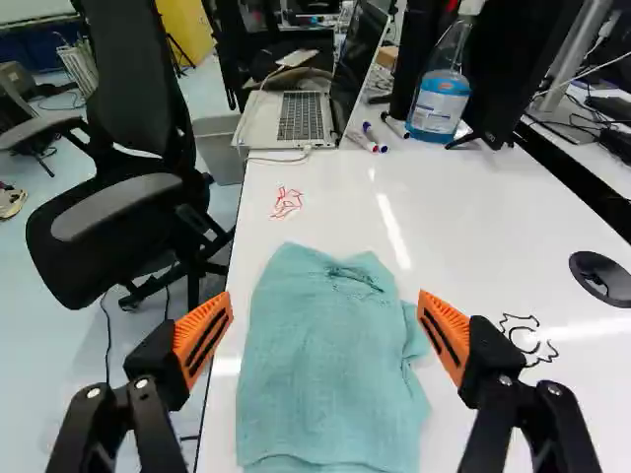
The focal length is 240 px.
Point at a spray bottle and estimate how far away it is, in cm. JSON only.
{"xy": [444, 91], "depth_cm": 45.2}
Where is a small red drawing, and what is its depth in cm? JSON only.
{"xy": [290, 199], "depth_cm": 39.6}
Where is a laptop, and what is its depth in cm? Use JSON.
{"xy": [292, 118], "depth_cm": 56.6}
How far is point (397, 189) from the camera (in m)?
0.418
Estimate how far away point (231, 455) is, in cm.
18.1
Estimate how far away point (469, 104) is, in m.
0.481
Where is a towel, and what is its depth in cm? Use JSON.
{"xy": [331, 401], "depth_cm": 19.8}
